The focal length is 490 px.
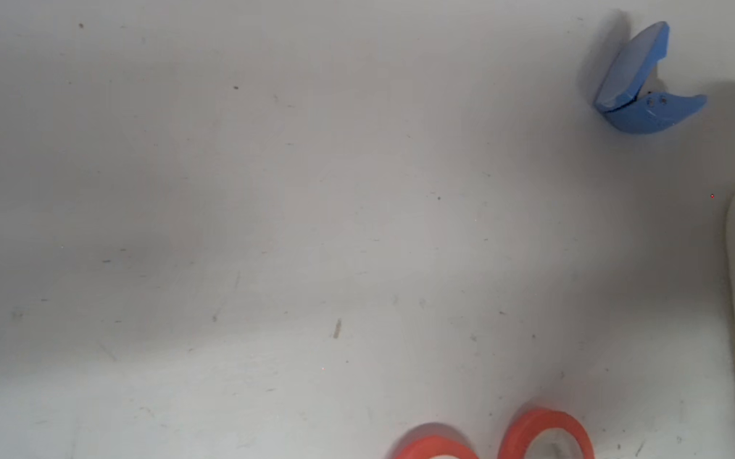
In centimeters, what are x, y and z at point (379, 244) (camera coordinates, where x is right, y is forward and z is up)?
(0.4, 21.7, -0.6)

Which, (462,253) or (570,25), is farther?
(570,25)

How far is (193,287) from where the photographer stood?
0.586 ft

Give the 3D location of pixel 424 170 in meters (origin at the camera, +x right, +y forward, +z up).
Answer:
(0.025, 0.233, 0.025)

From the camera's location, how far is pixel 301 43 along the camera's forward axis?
21.2 centimetres

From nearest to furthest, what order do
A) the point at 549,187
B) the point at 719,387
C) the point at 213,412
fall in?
the point at 213,412 < the point at 549,187 < the point at 719,387

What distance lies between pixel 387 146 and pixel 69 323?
145 millimetres

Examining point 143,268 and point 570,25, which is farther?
point 570,25

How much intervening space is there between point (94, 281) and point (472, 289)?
0.164 metres

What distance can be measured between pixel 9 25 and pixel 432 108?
6.82 inches

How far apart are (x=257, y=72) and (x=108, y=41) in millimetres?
57

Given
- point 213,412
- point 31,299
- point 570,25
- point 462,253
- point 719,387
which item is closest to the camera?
point 31,299

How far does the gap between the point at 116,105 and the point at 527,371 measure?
21.5 cm

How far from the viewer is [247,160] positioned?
0.195 meters

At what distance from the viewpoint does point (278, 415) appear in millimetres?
187

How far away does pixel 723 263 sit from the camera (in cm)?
32.4

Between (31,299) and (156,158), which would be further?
(156,158)

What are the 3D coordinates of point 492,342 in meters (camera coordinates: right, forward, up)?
(0.059, 0.239, -0.051)

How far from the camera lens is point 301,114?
0.208 meters

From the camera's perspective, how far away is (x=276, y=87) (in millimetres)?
205

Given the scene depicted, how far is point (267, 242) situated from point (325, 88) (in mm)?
69

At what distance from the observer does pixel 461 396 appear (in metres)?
0.227

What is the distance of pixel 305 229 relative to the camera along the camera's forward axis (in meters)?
0.202
